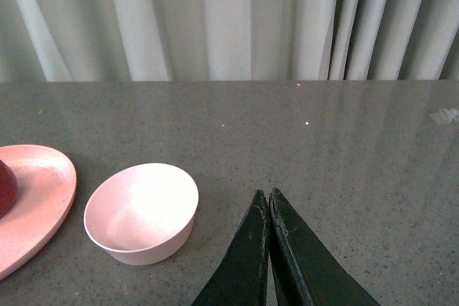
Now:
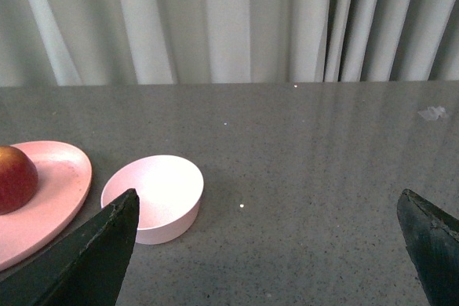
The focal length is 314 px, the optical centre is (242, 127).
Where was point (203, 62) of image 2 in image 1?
[201, 58]
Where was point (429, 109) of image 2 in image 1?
[441, 111]
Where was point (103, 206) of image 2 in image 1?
[86, 222]
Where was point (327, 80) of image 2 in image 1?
[332, 77]
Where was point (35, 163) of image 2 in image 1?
[15, 170]
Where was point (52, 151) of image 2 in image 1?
[34, 155]
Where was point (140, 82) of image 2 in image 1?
[133, 79]
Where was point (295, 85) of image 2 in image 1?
[298, 84]
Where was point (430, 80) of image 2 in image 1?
[441, 79]
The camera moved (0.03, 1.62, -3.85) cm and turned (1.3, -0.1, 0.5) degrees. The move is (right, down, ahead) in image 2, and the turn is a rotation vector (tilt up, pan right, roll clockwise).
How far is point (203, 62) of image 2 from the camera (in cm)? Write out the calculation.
Match in image 1: (201, 58)
Lens distortion: small
Corrected for the turn = (201, 58) rotated by (-1.3, 0.1, -0.5) degrees = (201, 66)
Disparity in y = 66 - 62 = 4 px, too small to triangulate
Estimated depth ≈ 73.0 cm
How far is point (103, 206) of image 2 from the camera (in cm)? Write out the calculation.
Match in image 1: (86, 222)
Lens distortion: small
Corrected for the turn = (86, 222) rotated by (-1.3, 0.1, -0.5) degrees = (86, 231)
Disparity in y = 231 - 206 = 25 px
Pixels from centre = 231 - 127 = 104 px
Depth = (focal length * move down - pixels from centre * move ahead) / disparity = (314 * 1.62 - 104 * (-3.85)) / 25 = (508.68 - (-400.4)) / 25 = 909.08 / 25 = 36.4 cm
